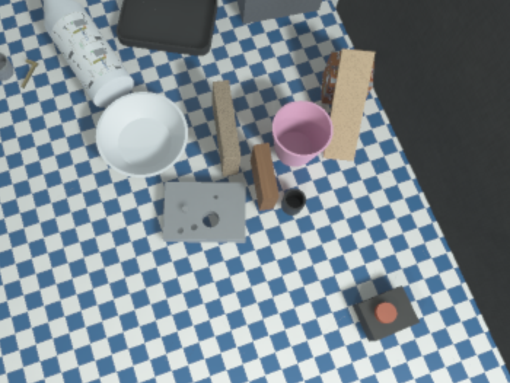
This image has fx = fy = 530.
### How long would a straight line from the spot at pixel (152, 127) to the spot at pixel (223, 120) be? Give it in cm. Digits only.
13.2

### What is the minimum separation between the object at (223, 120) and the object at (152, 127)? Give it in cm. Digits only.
4.4

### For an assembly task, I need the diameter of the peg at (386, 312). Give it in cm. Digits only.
2.7

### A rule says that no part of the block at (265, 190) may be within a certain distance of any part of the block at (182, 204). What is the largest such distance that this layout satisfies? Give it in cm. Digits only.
1.5

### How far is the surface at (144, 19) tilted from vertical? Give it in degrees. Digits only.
90

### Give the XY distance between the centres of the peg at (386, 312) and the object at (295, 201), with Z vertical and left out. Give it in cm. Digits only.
19.8

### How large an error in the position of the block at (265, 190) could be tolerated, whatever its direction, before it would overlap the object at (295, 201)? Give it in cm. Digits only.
1.1

